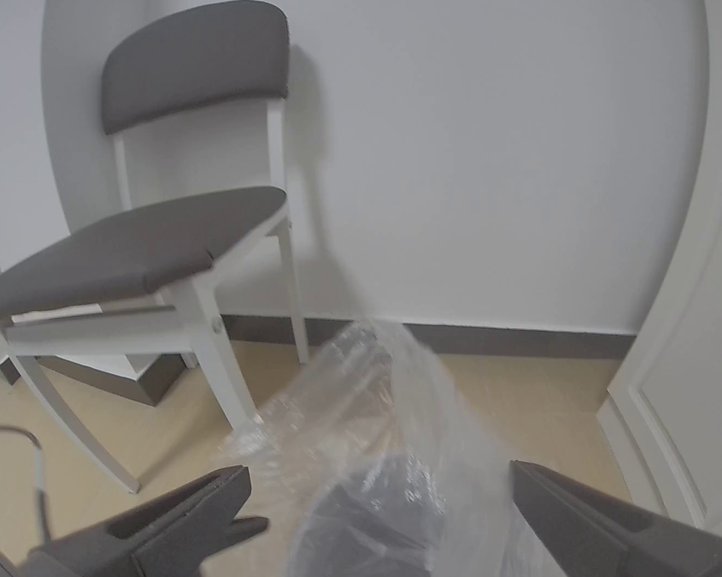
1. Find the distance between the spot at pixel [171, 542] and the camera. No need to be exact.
roughly 4cm
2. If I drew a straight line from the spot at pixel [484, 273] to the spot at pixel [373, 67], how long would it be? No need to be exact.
roughly 48cm
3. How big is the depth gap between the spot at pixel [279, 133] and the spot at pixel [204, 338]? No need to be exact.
roughly 24cm
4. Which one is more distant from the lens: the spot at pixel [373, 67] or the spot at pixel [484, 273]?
the spot at pixel [484, 273]
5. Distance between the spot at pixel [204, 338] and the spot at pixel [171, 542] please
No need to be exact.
roughly 20cm
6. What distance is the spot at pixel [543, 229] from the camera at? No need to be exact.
roughly 54cm
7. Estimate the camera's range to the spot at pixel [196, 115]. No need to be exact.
roughly 51cm
